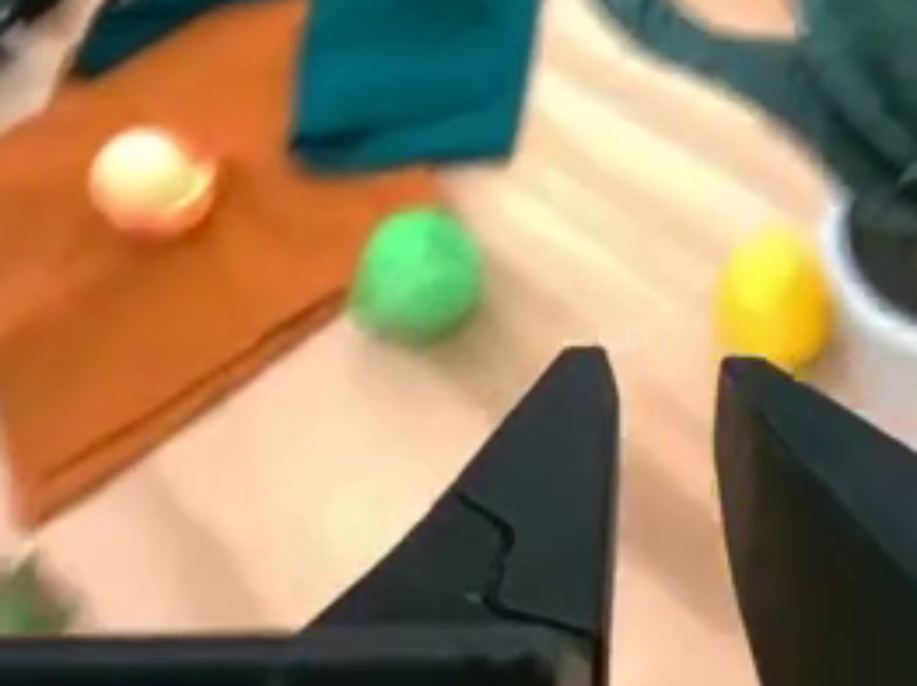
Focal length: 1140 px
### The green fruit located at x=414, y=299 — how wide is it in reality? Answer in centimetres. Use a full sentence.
The green fruit located at x=414, y=299 measures 5.0 centimeters across.

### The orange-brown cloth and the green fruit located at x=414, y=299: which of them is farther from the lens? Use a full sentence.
Of the pair the orange-brown cloth and the green fruit located at x=414, y=299, the one farther out is the orange-brown cloth.

